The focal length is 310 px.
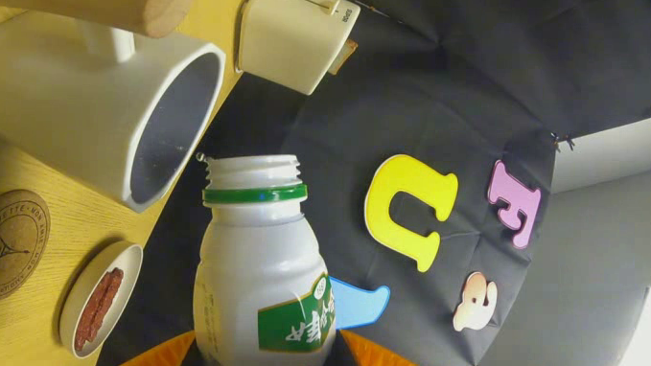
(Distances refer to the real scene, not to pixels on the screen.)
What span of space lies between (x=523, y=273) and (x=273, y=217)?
1.502 m

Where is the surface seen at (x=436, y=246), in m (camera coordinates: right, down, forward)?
(0.378, 0.233, 0.989)

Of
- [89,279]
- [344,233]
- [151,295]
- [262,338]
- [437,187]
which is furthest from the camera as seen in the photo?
[437,187]

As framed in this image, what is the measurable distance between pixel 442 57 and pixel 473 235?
82.1 cm

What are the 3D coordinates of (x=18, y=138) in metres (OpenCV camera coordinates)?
(-0.137, -0.029, 0.091)

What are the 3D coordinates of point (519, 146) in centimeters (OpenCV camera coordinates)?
(92.2, -21.9, 127.7)

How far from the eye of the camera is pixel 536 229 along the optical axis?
4.126 feet

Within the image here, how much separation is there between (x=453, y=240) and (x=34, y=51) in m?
1.143

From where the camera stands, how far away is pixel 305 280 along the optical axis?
100mm

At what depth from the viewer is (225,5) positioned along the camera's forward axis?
37.7 cm

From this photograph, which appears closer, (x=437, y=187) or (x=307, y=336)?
(x=307, y=336)

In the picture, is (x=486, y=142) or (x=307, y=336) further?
(x=486, y=142)

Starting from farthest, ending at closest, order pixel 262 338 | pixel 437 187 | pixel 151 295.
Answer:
pixel 437 187, pixel 151 295, pixel 262 338

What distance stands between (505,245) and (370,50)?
1.019 metres

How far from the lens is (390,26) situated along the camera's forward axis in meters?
1.089

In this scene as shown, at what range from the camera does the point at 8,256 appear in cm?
13.6

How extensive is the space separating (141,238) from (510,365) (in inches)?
66.97

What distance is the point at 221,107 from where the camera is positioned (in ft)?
2.698

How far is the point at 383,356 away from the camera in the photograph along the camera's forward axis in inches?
4.17

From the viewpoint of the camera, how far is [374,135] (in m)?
0.976

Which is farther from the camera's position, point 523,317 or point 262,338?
point 523,317

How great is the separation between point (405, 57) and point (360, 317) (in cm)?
105.0

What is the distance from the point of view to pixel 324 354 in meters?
0.104
